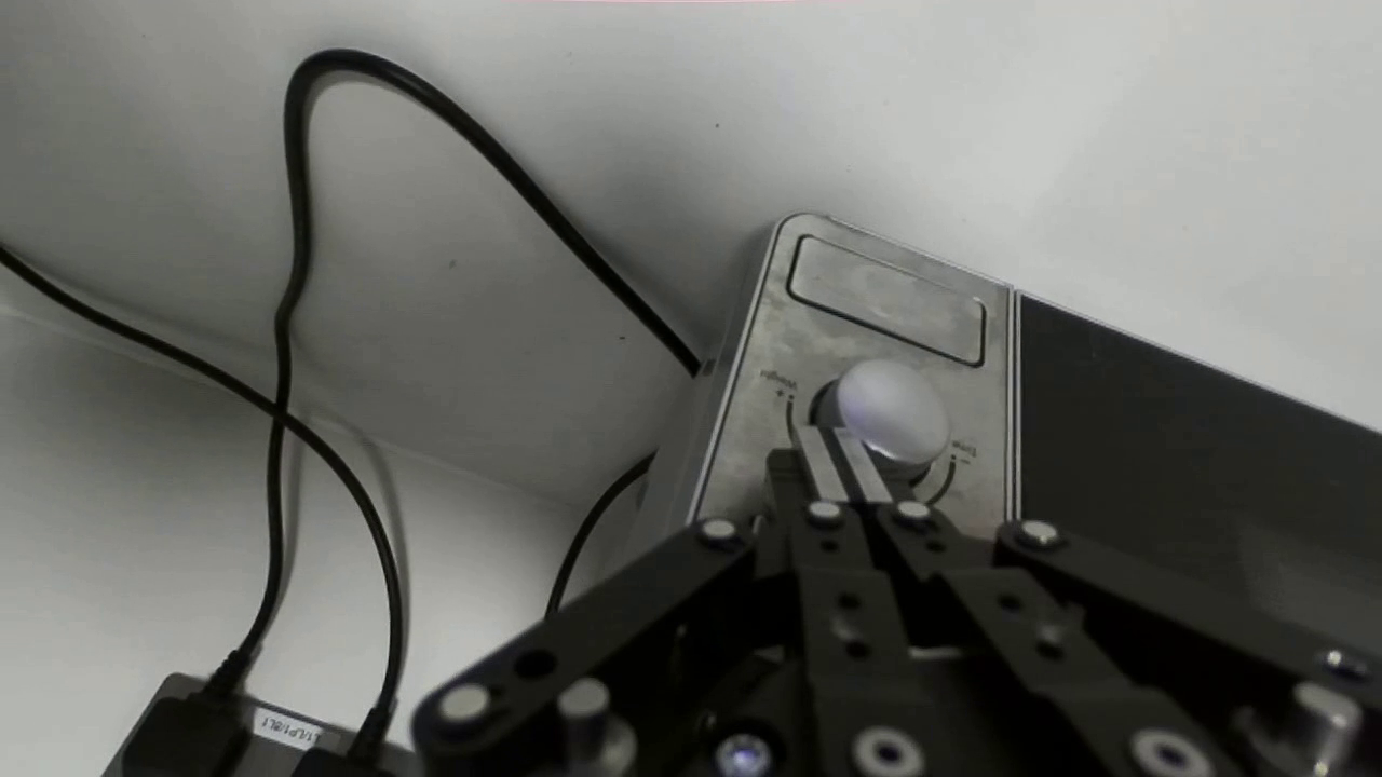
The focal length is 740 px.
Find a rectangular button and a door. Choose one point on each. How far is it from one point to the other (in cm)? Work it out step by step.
Rectangular button: pixel (891, 296), depth ≈ 21.7 cm
Door: pixel (1178, 432), depth ≈ 21.8 cm
Gap across the image ≈ 9.4 cm
Depth gap = 21.8 - 21.7 = 0.1 cm
Distance = √(gap across the image² + depth gap²) = √(9.4² + 0.1²) = 9.4 cm
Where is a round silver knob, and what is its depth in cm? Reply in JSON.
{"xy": [893, 411], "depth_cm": 17.9}
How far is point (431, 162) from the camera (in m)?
0.276
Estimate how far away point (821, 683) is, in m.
0.078
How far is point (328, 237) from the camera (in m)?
0.328
